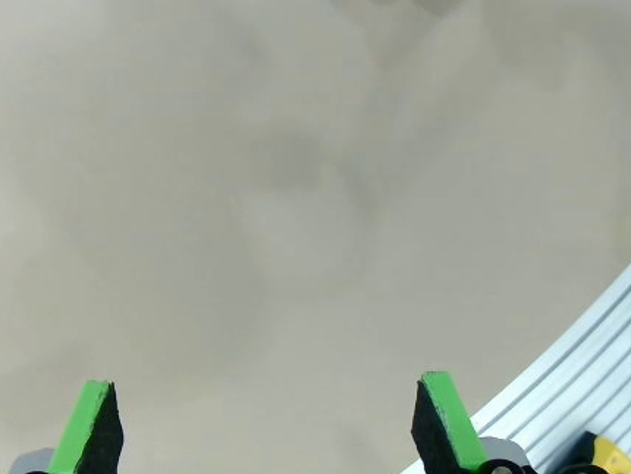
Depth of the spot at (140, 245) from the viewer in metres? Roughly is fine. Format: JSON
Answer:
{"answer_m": 0.30}
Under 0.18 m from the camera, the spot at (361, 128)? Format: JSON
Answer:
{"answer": false}
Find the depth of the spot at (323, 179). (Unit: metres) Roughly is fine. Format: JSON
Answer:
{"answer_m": 0.30}
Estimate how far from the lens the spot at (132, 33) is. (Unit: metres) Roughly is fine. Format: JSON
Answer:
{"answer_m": 0.28}
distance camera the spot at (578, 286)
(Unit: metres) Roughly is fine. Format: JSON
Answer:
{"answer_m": 0.33}
